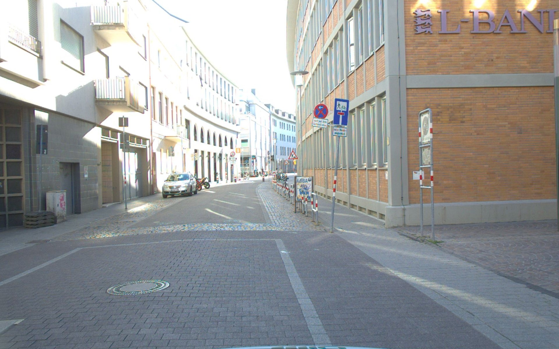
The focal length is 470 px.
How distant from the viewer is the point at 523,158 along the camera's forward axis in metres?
12.5

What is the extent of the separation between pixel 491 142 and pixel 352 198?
5728mm

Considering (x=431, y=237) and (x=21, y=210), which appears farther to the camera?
(x=21, y=210)

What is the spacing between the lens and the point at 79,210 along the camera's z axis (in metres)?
18.5

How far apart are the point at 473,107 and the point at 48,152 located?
1330 centimetres

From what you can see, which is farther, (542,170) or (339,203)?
(339,203)

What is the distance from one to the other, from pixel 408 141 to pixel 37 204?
1140cm

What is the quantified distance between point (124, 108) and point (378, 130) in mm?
12560

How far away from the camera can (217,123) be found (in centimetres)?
6857

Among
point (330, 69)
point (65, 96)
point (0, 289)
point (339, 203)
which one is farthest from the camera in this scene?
point (330, 69)

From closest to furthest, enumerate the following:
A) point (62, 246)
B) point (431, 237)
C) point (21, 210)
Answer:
point (431, 237)
point (62, 246)
point (21, 210)

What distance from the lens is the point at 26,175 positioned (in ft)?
47.6

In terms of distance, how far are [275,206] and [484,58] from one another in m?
10.1

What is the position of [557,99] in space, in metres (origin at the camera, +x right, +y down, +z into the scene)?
(7.29, -1.84, 12.55)

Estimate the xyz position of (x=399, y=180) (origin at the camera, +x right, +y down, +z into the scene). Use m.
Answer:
(2.99, 0.21, 12.15)

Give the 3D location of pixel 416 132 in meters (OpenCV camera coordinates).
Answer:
(3.46, -0.97, 12.28)

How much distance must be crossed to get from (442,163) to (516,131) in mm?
2165

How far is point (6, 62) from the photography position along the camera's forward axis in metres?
12.2

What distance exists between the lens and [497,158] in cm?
1247

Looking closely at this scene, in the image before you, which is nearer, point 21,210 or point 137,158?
point 21,210

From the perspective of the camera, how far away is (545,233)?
397 inches

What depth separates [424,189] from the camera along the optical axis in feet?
33.5

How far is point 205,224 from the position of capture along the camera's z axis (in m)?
13.1
